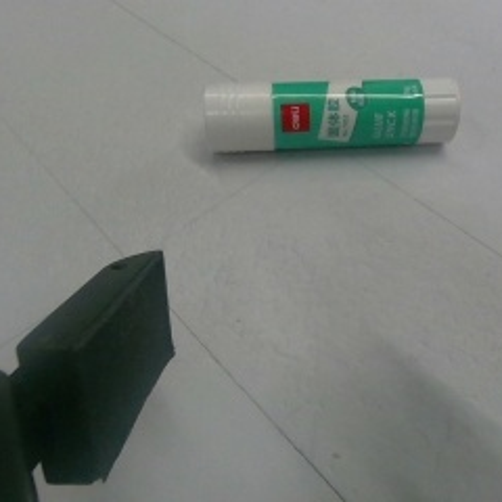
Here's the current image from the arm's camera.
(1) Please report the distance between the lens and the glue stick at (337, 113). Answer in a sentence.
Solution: That's 168 mm.
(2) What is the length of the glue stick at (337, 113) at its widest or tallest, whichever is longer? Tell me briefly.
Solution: Approximately 95 mm.
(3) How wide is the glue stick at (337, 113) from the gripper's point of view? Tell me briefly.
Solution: Best guess: 24 mm.
